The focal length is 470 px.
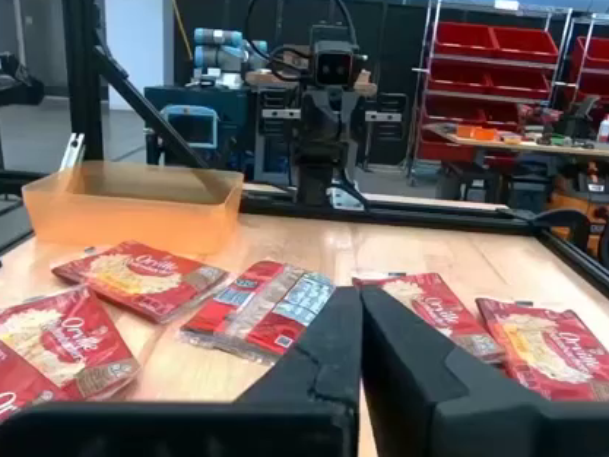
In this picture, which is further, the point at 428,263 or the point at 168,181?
the point at 168,181

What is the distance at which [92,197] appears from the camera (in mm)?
555

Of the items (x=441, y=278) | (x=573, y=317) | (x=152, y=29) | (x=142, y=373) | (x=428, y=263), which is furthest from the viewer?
(x=152, y=29)

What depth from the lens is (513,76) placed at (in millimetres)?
3630

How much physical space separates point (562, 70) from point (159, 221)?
4107 mm

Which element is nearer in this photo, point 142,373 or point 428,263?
point 142,373

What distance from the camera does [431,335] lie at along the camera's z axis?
7.8 centimetres

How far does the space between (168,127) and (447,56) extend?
11.057ft

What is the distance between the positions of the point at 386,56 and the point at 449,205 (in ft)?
10.99

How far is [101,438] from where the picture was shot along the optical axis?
36 millimetres

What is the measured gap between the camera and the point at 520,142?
9.618 ft

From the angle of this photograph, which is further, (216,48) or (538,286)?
(216,48)

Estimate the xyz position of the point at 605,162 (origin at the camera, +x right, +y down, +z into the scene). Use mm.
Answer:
(1987, -433, 3078)

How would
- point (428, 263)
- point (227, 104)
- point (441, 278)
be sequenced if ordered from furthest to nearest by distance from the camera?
point (227, 104) > point (428, 263) > point (441, 278)

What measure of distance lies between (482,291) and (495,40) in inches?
141.91

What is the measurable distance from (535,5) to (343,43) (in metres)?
4.38

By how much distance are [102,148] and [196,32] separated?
2.23 meters

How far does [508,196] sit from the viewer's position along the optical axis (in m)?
2.86

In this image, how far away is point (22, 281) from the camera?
0.49 metres

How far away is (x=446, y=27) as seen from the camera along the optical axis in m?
3.61

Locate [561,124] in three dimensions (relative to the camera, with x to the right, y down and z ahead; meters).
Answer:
(1.704, -0.687, 3.096)

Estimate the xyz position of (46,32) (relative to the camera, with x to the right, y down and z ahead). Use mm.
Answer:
(-2144, -1622, 3907)

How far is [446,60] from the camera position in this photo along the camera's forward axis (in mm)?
3630
